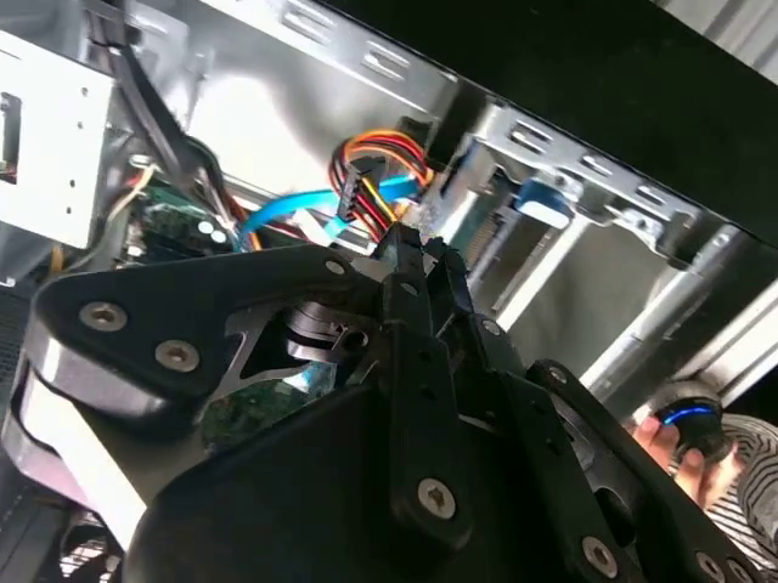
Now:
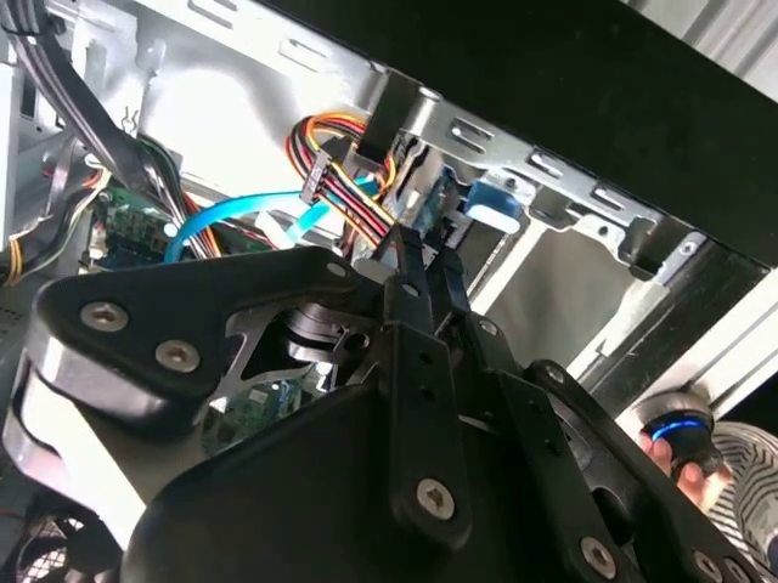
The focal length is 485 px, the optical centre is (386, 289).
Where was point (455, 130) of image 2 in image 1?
[515, 133]
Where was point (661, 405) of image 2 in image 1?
[672, 393]
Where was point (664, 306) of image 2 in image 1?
[698, 294]
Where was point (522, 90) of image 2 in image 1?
[581, 97]
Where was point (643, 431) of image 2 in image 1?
[654, 417]
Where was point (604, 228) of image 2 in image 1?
[643, 222]
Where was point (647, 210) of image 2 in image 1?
[686, 205]
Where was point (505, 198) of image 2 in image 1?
[553, 195]
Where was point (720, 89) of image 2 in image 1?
[759, 95]
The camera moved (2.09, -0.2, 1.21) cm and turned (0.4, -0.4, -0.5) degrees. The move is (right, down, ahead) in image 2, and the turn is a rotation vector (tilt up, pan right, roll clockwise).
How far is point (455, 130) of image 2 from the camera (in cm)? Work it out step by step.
Same point in image 1: (515, 133)
Lens distortion: small
Corrected for the turn = (515, 133) rotated by (-0.4, 0.4, 0.5) degrees = (520, 138)
Shift in x = 520 − 455 = 65 px
Pixels from centre = 520 − 386 = 134 px
Depth = (focal length × move right − pixels from centre × move ahead) ÷ shift = (485 × 2.09 − 134 × 1.21) ÷ 65 = (1013.65 − 162.14) ÷ 65 = 851.51 ÷ 65 = 13.1 cm
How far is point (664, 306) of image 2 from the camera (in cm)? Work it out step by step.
Same point in image 1: (698, 294)
Lens distortion: small
Corrected for the turn = (698, 294) rotated by (-0.4, 0.4, 0.5) degrees = (703, 300)
Shift in x = 703 − 664 = 39 px
Pixels from centre = 703 − 386 = 317 px
Depth = (focal length × move right − pixels from centre × move ahead) ÷ shift = (485 × 2.09 − 317 × 1.21) ÷ 39 = (1013.65 − 383.57) ÷ 39 = 630.08 ÷ 39 = 16.2 cm
